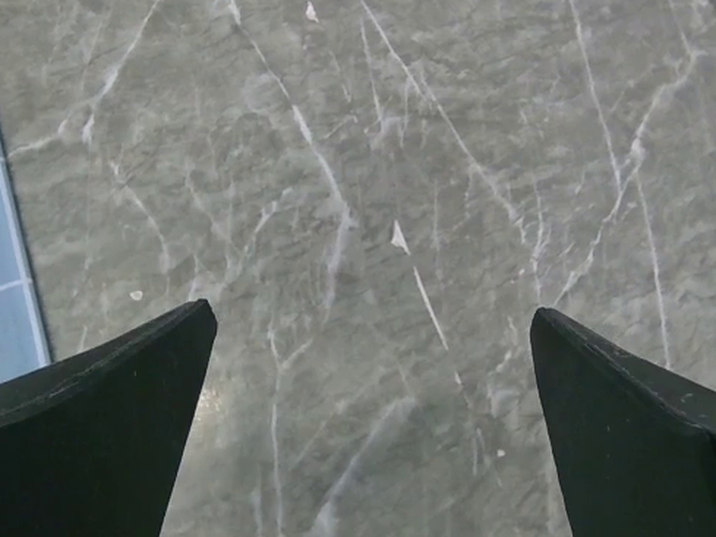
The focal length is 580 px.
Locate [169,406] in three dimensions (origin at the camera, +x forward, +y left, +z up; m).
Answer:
(0.127, 0.041, -0.030)

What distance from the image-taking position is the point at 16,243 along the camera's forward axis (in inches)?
13.95

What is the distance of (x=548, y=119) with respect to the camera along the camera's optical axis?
464mm

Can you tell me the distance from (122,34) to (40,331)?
0.216m

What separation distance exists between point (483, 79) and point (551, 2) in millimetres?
118

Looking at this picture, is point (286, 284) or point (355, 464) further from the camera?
point (286, 284)

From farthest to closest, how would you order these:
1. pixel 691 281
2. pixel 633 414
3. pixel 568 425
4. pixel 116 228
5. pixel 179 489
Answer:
pixel 691 281 → pixel 116 228 → pixel 179 489 → pixel 568 425 → pixel 633 414

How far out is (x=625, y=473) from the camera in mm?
90

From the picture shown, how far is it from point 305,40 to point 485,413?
1.010ft

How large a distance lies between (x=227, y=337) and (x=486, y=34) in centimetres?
32.8

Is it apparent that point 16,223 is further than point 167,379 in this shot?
Yes

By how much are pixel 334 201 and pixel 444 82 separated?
0.141m

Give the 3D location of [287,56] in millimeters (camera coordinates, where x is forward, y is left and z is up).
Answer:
(434, 53, 162)

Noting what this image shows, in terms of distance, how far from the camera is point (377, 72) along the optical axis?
445 millimetres

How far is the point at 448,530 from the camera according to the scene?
0.361m

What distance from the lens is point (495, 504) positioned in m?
0.371

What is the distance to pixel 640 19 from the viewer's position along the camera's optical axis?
51.7 cm

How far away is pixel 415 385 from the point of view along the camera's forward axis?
0.383 m

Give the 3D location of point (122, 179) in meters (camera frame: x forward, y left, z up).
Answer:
(0.385, 0.155, 0.059)

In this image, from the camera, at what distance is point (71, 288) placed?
36.0cm

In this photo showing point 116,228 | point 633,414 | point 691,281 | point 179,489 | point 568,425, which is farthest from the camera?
point 691,281

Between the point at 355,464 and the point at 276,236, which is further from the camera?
the point at 276,236

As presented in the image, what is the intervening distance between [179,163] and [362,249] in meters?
0.138
